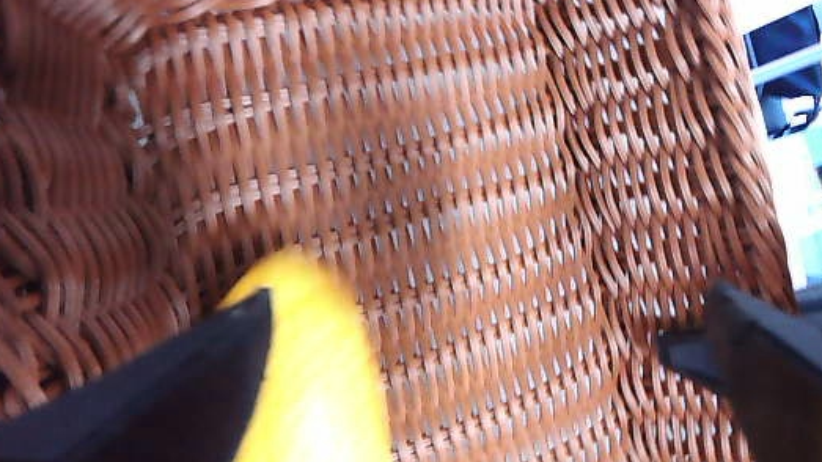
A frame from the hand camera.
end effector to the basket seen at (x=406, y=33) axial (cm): 13.0
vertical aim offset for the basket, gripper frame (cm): up: 2.8
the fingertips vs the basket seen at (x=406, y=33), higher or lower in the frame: lower
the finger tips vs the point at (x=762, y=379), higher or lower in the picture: higher
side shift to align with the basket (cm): left: 3.0
